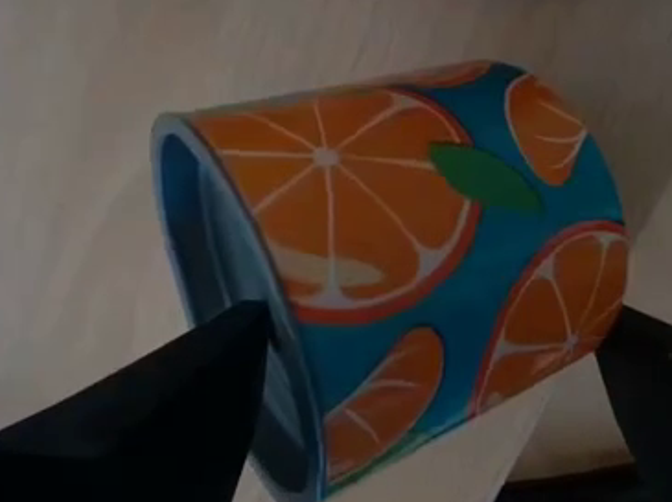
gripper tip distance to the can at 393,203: 35 mm
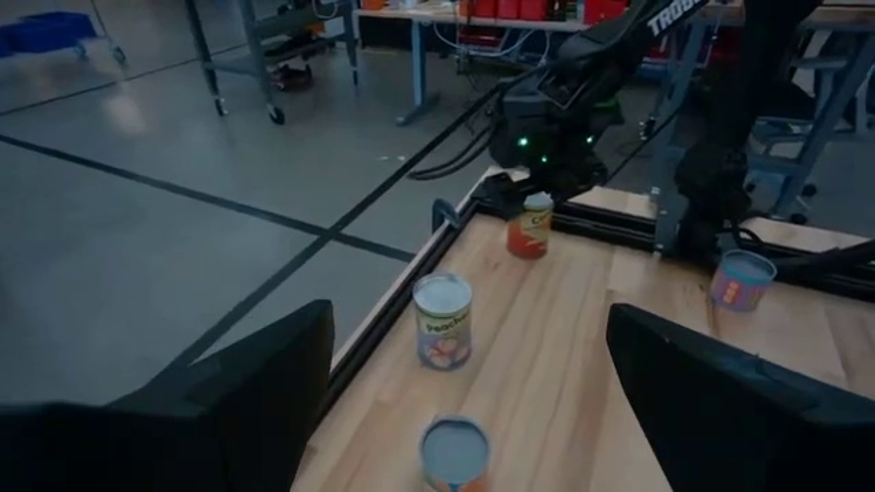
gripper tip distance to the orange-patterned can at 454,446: 336 mm
